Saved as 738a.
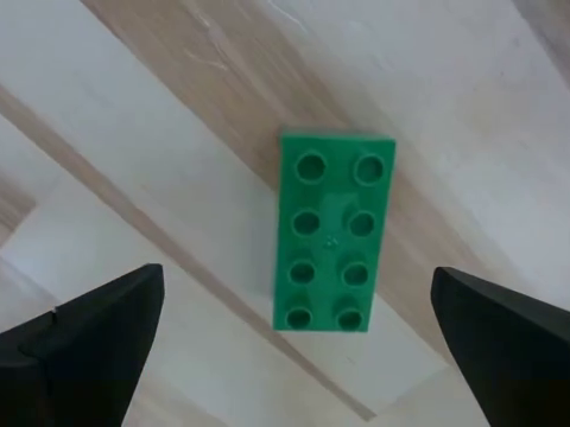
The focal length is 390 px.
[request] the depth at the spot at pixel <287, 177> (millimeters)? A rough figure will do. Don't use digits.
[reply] One hundred nine millimetres.
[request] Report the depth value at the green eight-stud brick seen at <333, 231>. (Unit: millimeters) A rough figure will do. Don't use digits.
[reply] One hundred fourteen millimetres.
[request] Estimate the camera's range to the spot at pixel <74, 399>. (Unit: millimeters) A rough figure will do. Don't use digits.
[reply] Sixty-four millimetres.
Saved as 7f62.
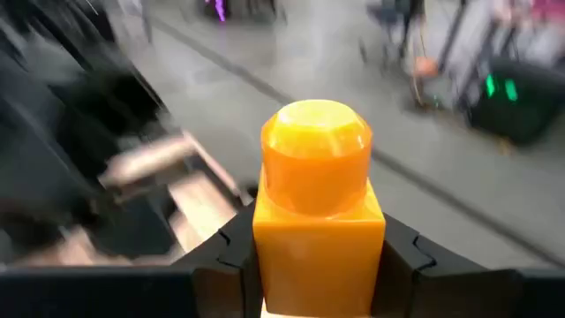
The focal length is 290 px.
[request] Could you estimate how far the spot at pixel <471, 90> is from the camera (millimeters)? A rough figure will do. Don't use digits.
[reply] Two thousand five hundred twenty-five millimetres.
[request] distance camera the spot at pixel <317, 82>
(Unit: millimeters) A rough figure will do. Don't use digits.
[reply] Three thousand forty-four millimetres.
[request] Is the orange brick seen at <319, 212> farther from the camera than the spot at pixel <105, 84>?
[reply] No.
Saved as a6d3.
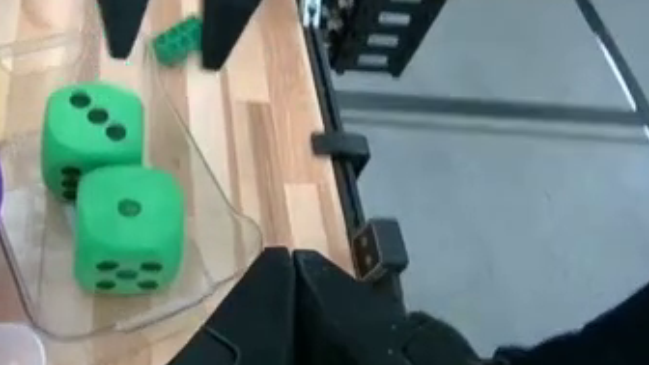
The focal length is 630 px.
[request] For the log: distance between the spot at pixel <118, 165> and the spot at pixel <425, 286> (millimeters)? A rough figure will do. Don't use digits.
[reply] One thousand two hundred forty-five millimetres.
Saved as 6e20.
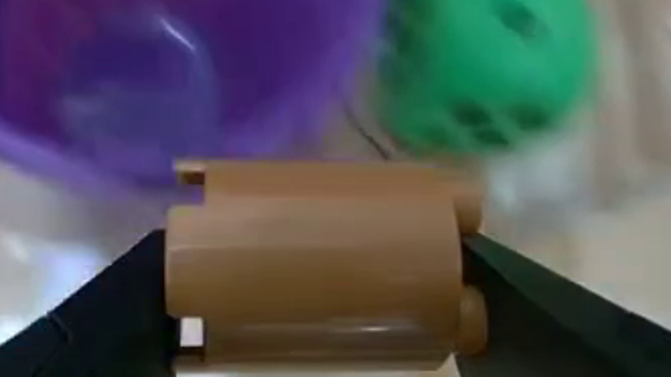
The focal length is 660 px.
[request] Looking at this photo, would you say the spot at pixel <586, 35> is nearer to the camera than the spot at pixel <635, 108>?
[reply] Yes.
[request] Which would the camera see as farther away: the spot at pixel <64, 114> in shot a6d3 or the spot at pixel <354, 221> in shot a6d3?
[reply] The spot at pixel <354, 221> in shot a6d3.
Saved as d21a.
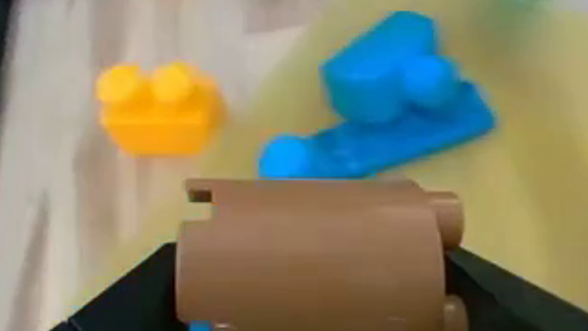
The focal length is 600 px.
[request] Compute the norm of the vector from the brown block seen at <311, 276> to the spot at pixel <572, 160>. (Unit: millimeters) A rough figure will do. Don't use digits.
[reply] Two hundred seventy-one millimetres.
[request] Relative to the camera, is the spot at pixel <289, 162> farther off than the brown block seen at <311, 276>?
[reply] Yes.
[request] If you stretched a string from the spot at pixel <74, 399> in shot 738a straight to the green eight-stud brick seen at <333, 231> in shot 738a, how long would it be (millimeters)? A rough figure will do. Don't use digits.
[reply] Seventy-five millimetres.
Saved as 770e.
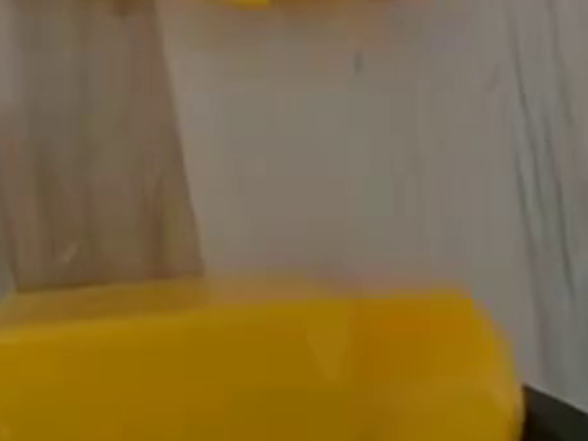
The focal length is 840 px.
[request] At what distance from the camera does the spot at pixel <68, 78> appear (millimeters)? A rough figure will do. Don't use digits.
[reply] One hundred four millimetres.
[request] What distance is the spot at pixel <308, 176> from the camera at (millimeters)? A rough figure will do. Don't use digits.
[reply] One hundred eleven millimetres.
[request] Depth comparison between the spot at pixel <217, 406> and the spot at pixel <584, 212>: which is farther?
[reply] The spot at pixel <584, 212>.
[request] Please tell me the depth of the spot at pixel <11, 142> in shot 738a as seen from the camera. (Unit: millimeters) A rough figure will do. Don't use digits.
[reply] One hundred twenty millimetres.
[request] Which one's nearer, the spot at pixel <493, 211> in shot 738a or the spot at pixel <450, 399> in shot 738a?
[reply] The spot at pixel <493, 211> in shot 738a.
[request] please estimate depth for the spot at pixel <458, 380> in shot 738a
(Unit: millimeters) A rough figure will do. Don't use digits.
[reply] One hundred sixty-one millimetres.
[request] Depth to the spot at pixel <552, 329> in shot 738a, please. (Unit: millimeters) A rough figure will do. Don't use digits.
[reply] Seventy-one millimetres.
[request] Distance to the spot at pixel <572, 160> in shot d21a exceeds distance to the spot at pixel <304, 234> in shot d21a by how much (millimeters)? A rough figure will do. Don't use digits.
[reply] Two hundred twenty-seven millimetres.
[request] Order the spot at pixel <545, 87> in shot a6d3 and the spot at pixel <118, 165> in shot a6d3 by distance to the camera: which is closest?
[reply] The spot at pixel <118, 165> in shot a6d3.
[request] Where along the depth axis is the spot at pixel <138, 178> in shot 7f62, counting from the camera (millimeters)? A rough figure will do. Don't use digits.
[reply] Seven hundred six millimetres.
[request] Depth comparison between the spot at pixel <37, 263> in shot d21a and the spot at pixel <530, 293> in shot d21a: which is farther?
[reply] The spot at pixel <37, 263> in shot d21a.
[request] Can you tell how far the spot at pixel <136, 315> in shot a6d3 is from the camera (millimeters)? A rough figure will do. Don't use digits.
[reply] Four hundred ninety-six millimetres.
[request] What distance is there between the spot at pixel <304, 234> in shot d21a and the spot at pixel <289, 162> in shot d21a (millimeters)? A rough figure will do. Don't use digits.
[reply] One hundred ninety millimetres.
